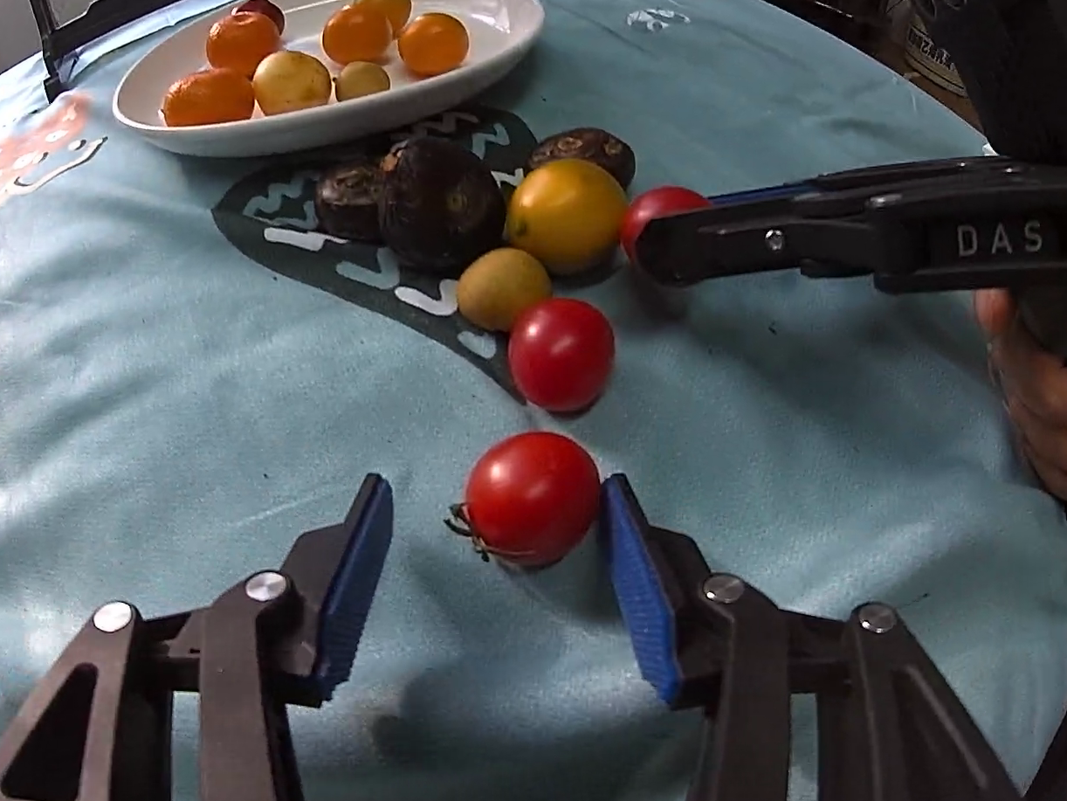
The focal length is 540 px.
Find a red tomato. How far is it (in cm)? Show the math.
Pixel: (563, 340)
Endpoints: (561, 298), (561, 411)
Apparent span = 411 - 298 = 113 px
True span ≈ 3.0 cm
Depth = focal length * true span / apparent span = 540 * 3.0 / 113 = 14.3 cm
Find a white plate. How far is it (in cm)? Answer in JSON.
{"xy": [500, 17], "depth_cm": 29.9}
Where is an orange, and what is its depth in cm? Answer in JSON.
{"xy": [209, 95], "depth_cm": 20.0}
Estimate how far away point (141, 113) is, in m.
0.234
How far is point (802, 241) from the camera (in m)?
0.103
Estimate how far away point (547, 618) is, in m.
0.114
